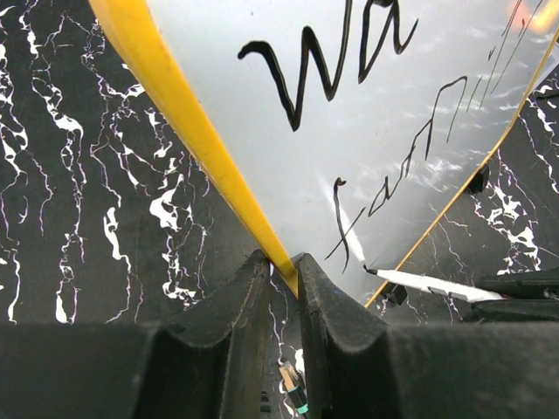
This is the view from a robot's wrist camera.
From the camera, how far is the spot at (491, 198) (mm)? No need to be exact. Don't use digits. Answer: three hundred ninety millimetres
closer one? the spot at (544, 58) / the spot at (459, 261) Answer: the spot at (544, 58)
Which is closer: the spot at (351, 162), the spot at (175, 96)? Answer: the spot at (175, 96)
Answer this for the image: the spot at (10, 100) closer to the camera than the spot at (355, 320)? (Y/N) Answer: N
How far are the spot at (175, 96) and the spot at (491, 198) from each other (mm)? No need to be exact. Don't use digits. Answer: four hundred five millimetres
